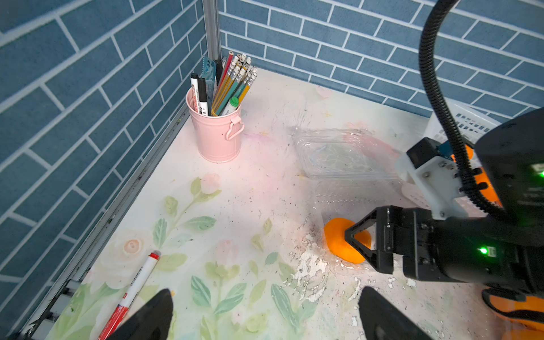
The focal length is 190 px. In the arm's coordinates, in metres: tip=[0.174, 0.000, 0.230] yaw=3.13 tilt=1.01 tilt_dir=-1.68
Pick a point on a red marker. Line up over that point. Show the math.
Red marker: at (135, 291)
Where the gripper would land: (242, 298)
Offset right in the picture ~ -0.154 m
Offset up in the picture ~ 0.008 m
Picture right, in the arm's axes = (cos(yaw), sin(yaw)) = (cos(3.13), sin(3.13)) = (-1.000, 0.012)
Picture up, in the arm's axes = (-sin(yaw), cos(yaw)) = (-0.012, -1.000)
Move = offset right * picture right + offset up * picture up = -0.154 * (-1.000, 0.012) + 0.008 * (-0.012, -1.000) = (0.154, -0.010) m
New position = tip + move = (0.174, 0.000) + (0.154, -0.010) = (0.328, -0.010) m
Length of the move = sqrt(0.154**2 + (-0.010)**2) = 0.154 m
Already lined up (within 0.02 m)? 0.154 >= 0.02, so no
